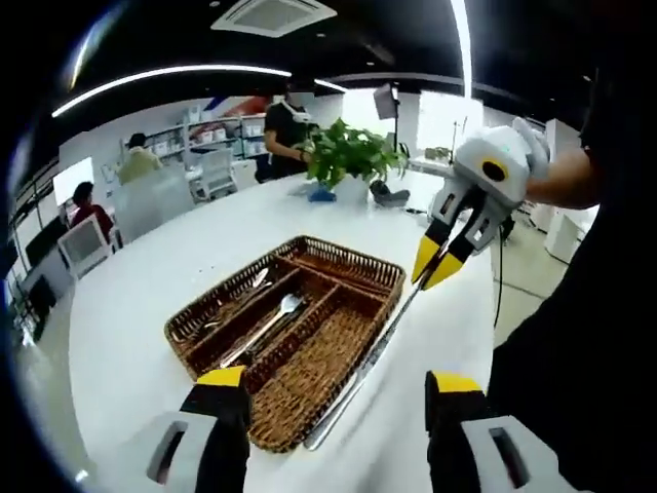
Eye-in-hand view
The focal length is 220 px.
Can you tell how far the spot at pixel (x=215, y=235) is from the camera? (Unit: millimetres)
Approximately 598 millimetres.
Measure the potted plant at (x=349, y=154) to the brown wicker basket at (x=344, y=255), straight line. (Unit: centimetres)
Around 40.6 centimetres, point to point.
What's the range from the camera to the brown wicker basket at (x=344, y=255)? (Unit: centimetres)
43.9 centimetres from the camera.
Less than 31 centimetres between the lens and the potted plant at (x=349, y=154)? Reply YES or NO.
NO
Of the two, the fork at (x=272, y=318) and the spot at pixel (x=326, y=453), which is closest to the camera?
The spot at pixel (x=326, y=453), I think.
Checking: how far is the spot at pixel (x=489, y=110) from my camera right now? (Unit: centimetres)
Its depth is about 301.2 centimetres.
